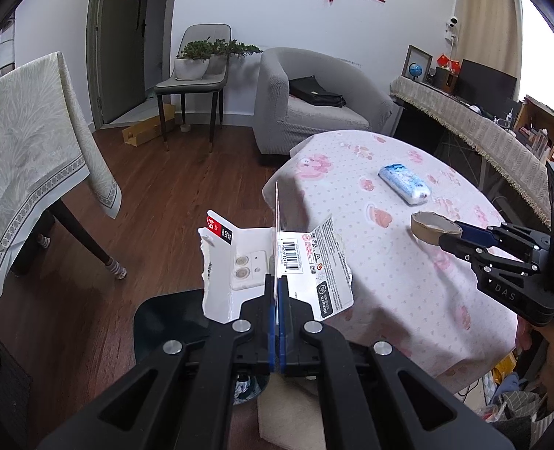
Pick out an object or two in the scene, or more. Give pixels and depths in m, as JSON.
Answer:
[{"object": "plant", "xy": [201, 73], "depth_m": 1.083}, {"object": "torn white cardboard package", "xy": [241, 267], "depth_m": 0.149}, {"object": "grey armchair", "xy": [314, 106], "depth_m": 1.089}, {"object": "dark round bin", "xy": [171, 330], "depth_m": 0.464}]

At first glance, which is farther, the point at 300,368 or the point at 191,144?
the point at 191,144

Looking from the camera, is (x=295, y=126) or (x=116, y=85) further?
(x=116, y=85)

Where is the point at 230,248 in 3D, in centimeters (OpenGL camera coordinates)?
(-3.3, -1.6, -15.4)

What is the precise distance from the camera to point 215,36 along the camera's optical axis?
104.9 cm

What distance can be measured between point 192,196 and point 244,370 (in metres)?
1.021

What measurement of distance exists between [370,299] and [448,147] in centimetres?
185.3

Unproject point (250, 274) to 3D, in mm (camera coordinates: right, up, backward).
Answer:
(-17, -33, -144)

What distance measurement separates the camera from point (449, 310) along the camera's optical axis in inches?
6.10

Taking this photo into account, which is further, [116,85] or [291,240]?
[116,85]

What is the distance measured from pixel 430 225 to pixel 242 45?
1468 mm

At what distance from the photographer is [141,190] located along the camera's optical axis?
978 mm

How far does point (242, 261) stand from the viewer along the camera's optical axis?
15.2cm

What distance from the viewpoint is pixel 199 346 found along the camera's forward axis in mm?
72

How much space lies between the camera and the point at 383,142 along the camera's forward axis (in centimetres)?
42.1

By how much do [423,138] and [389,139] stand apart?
4.458 ft

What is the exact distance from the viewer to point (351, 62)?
4.202 ft

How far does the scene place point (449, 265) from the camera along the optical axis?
0.196 metres
